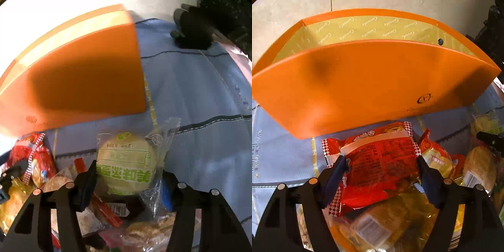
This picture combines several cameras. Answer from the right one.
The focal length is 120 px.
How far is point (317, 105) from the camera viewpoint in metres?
0.10

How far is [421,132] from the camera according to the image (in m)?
0.16

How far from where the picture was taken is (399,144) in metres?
0.12

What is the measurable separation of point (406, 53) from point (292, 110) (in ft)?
0.35

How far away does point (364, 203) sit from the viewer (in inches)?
3.47

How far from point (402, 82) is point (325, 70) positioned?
0.223 ft

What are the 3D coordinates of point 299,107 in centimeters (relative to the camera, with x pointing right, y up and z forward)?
(-7.0, 1.7, 8.9)

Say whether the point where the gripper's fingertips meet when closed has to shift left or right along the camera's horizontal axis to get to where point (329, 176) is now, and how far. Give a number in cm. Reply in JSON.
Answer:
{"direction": "left", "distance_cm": 3.8}

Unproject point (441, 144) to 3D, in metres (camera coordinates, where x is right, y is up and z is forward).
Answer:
(0.094, -0.027, 0.157)

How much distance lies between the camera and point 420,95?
0.13 meters

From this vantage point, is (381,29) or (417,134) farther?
(381,29)

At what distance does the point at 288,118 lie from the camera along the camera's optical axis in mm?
95

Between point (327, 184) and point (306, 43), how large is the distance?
0.810ft

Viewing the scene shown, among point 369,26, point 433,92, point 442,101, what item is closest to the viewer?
point 433,92

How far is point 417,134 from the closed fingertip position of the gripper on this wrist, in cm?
6.5

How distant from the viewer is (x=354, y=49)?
0.06m

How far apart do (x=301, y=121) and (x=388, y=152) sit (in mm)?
95

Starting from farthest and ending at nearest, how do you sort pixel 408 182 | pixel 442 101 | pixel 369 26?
pixel 369 26
pixel 442 101
pixel 408 182

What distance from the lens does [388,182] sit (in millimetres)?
96

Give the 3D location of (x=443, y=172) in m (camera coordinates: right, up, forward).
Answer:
(0.075, -0.052, 0.114)

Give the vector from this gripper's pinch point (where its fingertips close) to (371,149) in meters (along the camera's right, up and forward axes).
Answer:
(-0.009, 0.015, -0.016)

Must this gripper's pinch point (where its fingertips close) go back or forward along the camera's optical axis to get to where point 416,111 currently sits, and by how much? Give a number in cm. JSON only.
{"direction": "forward", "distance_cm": 3.1}

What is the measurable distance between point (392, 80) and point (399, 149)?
0.214 feet

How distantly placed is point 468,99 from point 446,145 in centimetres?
10.3

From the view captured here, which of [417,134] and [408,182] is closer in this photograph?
[408,182]

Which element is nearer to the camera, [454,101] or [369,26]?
[454,101]

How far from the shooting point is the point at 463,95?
0.15 m
